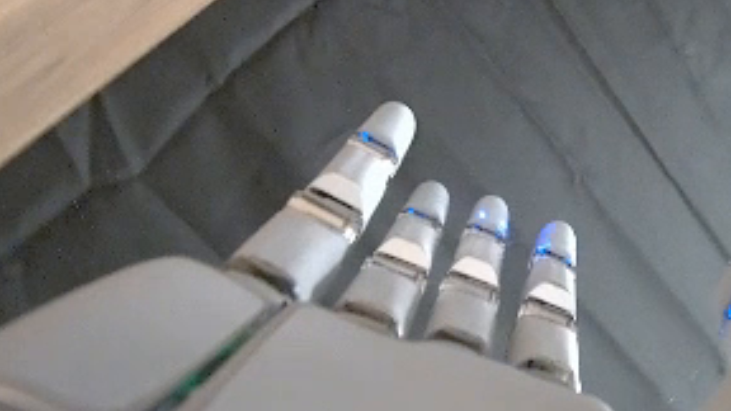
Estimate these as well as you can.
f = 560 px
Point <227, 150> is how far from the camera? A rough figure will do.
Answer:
54 cm
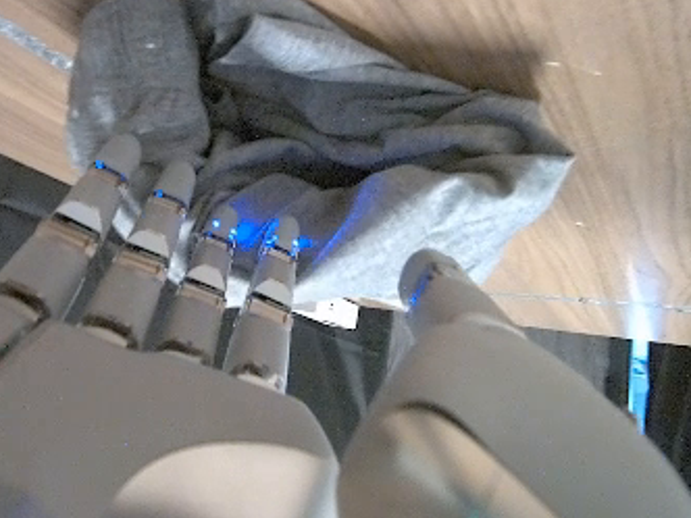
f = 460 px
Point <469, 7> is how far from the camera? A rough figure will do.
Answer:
20 cm
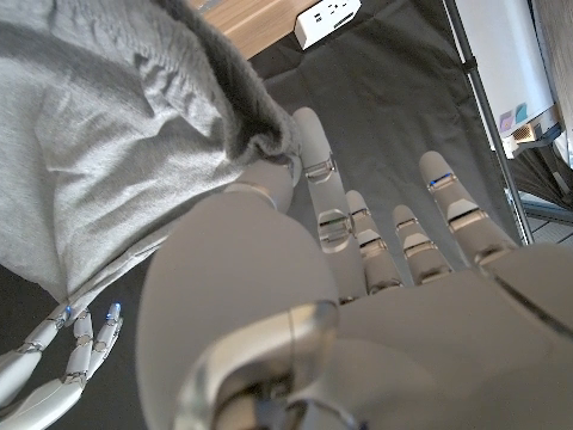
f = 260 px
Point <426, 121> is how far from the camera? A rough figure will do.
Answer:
68 cm
